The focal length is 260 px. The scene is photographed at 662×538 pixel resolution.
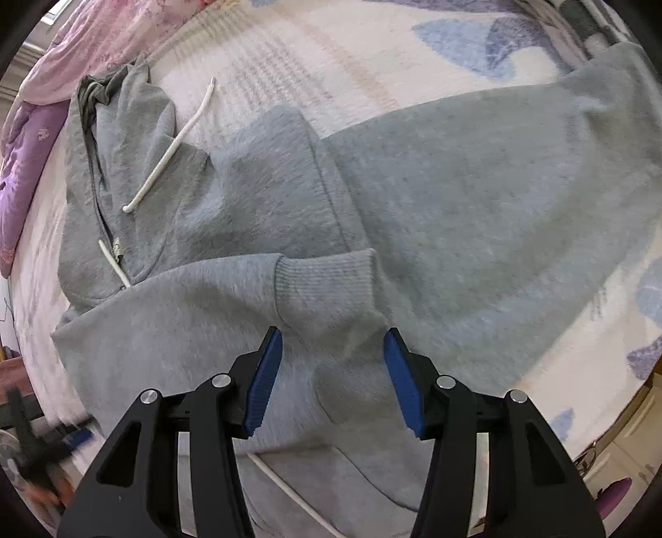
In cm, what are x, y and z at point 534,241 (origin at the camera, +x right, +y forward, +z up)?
(14.3, 13.6, 2.0)

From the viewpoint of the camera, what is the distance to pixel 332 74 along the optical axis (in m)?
0.159

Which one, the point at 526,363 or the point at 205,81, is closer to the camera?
the point at 526,363

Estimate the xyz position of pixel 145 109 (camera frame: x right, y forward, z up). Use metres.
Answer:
(-0.196, 0.177, 0.170)

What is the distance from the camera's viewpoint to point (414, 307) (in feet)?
0.481

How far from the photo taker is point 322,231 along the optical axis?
5.72 inches

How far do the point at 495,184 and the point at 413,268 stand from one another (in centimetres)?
8.1

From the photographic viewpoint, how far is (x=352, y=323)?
0.123 m

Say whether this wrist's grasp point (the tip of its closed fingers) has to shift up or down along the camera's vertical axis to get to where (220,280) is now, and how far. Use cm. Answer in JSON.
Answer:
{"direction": "up", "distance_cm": 3.0}

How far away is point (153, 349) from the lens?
0.511 ft

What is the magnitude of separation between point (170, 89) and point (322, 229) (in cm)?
24.2

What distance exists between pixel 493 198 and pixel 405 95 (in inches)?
3.83

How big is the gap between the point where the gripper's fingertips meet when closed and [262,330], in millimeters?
41

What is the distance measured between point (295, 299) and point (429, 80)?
19.0 centimetres

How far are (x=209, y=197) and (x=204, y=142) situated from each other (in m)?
0.058

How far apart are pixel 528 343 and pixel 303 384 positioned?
160 millimetres

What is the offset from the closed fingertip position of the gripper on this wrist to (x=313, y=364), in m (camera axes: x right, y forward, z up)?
(-0.011, 0.010, -0.018)

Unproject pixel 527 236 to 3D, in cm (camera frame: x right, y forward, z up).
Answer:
(13.6, 13.6, 2.3)

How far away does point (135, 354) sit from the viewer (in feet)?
0.526

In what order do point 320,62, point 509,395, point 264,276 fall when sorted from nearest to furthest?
point 509,395 < point 264,276 < point 320,62

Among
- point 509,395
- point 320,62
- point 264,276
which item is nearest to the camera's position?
point 509,395

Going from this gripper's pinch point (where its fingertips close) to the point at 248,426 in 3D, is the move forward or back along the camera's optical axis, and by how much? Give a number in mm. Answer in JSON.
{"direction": "back", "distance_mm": 64}

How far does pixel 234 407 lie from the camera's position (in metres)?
0.070

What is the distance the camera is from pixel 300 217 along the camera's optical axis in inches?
5.77

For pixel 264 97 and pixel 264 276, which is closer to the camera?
pixel 264 276

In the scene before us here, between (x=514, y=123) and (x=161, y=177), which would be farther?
(x=161, y=177)

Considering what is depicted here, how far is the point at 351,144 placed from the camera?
152mm
